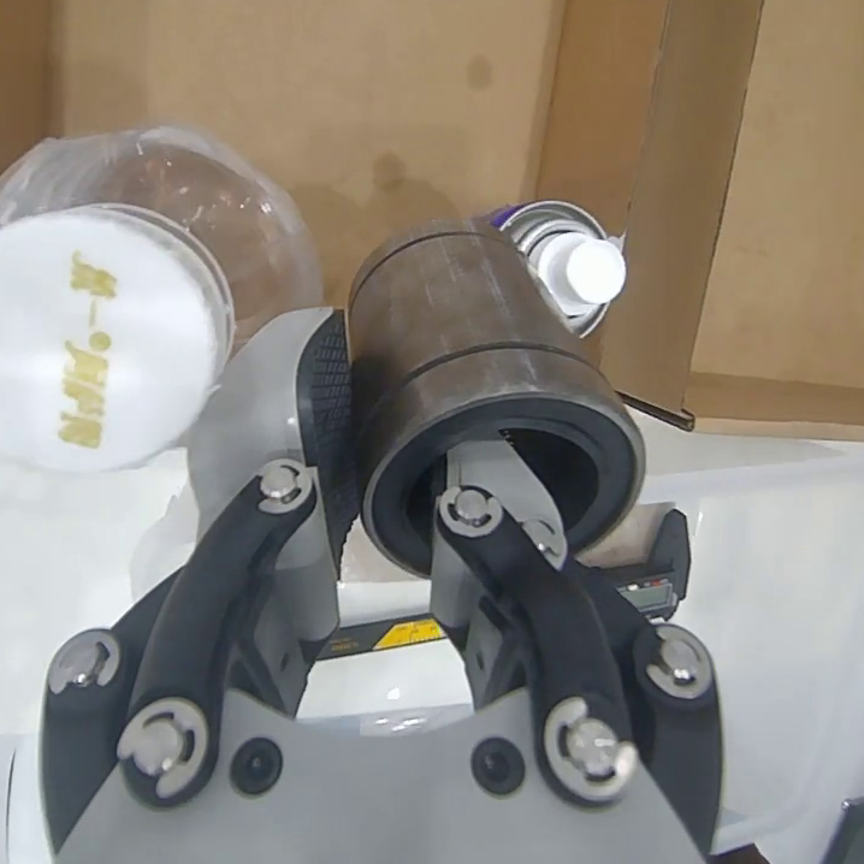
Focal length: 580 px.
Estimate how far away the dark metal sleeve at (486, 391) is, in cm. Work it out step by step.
Actual size: about 5.1 cm
Edges: (351, 412), (603, 374)
Apparent size = sqrt((603 - 351)^2 + (412 - 374)^2) = 255 px
Depth = focal length * actual size / apparent size = 580 * 5.1 / 255 = 11.6 cm
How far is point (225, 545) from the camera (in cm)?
8.5
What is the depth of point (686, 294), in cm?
22.9
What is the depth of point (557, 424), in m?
0.109
